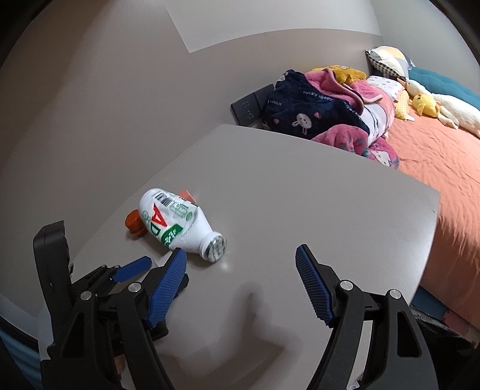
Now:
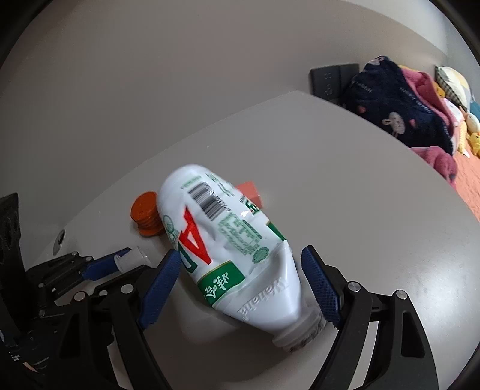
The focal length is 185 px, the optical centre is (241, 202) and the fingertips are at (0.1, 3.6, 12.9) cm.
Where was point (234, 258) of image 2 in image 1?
[177, 221]
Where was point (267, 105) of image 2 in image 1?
[202, 141]
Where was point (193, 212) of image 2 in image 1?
[157, 205]
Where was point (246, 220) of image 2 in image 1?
[181, 203]
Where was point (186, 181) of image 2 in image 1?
[153, 193]
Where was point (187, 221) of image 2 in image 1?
[155, 210]
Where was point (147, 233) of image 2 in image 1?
[136, 234]
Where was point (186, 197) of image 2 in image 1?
[154, 199]
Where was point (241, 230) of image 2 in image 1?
[179, 207]
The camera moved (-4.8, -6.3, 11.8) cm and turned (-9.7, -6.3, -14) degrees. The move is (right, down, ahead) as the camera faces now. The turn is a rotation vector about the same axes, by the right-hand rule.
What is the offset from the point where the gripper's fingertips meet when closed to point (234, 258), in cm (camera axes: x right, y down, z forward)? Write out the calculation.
Match in image 1: (177, 221)
Lens distortion: small
With the camera's turn undone = (177, 221) rotated by (9.7, 6.3, 14) degrees = (200, 177)
Disparity in y = 177 - 258 = -81 px
Pixels from centre = 177 - 202 = -25 px
Depth = (focal length * move down - pixels from centre * move ahead) / disparity = (185 * (-6.3) - (-25) * 11.8) / (-81) = (-1165.5 - (-295)) / (-81) = -870.5 / (-81) = 10.7 cm
Right of the camera = (x - centre x) * depth / focal length = (234 - 241) * 10.7 / 185 = -0.4 cm
Down from the camera = (y - centre y) * depth / focal length = (258 - 202) * 10.7 / 185 = 3.2 cm
Offset = (right, down, depth) - fingertips = (-0.4, 3.2, 10.7) - (0.1, 3.6, 12.9) = (-0.5, -0.4, -2.2) cm
Between the fingers? yes
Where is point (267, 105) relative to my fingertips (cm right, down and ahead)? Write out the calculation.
Match in image 1: (202, 141)
Lens distortion: too large to triangulate
Estimated depth: about 29.0 cm
Right of the camera: about 4.6 cm
Down from the camera: about -17.0 cm
Offset = (right, down, depth) - fingertips = (4.6, -17.0, 29.0) - (0.1, 3.6, 12.9) = (4.5, -20.6, 16.1) cm
Between the fingers? no
